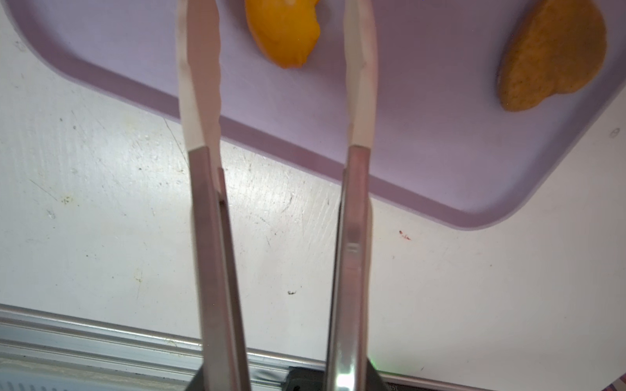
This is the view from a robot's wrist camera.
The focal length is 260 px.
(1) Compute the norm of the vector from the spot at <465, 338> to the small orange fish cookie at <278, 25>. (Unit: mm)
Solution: 299 mm.
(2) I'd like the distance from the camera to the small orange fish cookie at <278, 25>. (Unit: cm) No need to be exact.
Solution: 13 cm.
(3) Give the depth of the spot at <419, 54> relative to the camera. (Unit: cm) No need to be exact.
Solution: 16 cm.
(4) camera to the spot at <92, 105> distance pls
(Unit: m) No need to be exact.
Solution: 0.15 m.
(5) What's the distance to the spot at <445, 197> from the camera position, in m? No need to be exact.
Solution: 0.20 m.
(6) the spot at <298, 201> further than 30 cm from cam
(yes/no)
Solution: No.
